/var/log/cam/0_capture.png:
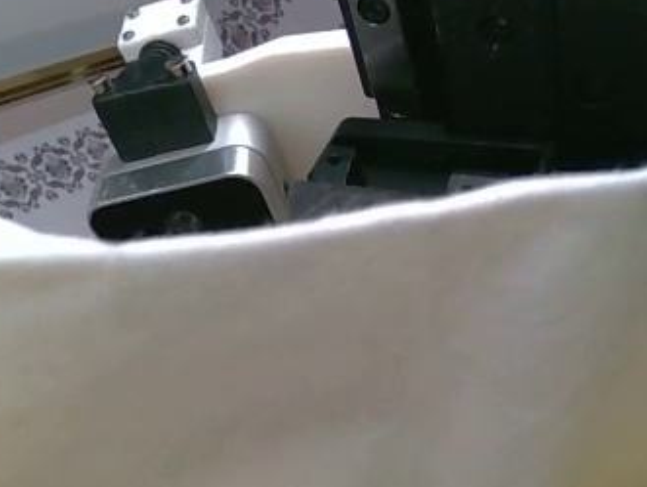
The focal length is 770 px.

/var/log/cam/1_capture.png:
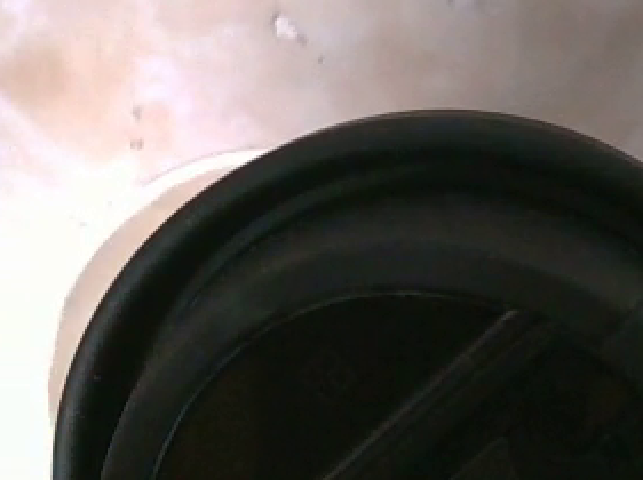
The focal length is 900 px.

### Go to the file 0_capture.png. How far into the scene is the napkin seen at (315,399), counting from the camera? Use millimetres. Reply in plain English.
The napkin seen at (315,399) sits about 80 millimetres away.

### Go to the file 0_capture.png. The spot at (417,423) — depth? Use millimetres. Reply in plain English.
About 80 millimetres.

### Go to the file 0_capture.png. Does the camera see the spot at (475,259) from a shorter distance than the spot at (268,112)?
Yes.

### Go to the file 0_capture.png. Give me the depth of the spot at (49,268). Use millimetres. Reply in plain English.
Roughly 72 millimetres.

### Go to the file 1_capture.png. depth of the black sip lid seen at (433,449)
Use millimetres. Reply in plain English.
About 88 millimetres from the camera.

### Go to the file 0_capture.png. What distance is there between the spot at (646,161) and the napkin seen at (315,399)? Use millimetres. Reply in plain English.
Around 72 millimetres, point to point.

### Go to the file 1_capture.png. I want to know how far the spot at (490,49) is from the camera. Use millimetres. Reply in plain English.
It's 247 millimetres away.

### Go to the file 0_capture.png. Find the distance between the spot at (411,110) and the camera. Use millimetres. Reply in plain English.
Approximately 146 millimetres.

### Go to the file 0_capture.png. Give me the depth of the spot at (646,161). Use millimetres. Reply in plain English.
Depth: 122 millimetres.

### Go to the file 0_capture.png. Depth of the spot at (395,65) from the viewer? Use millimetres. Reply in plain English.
141 millimetres.

